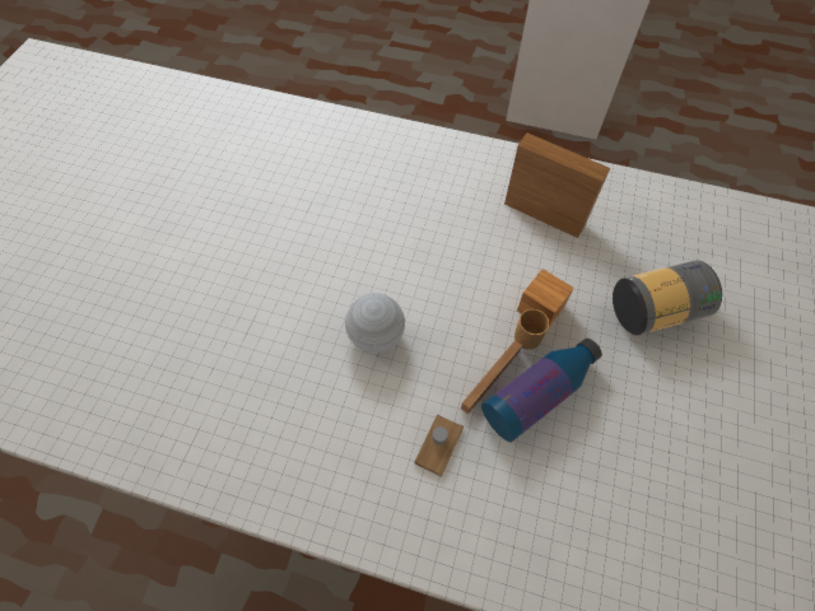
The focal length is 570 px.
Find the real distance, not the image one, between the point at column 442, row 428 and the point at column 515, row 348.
139 mm

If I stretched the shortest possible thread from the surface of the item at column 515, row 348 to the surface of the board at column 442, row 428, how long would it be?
19 mm

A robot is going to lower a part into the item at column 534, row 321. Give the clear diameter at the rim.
34 mm

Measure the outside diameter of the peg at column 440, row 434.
17 mm

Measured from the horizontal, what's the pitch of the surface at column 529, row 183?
90 degrees

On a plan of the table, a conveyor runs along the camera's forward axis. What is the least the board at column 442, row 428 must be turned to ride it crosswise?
64 degrees

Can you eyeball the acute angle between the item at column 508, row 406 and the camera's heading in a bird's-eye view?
52 degrees

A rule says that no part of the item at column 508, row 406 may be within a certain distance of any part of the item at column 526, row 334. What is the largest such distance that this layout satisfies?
22 mm

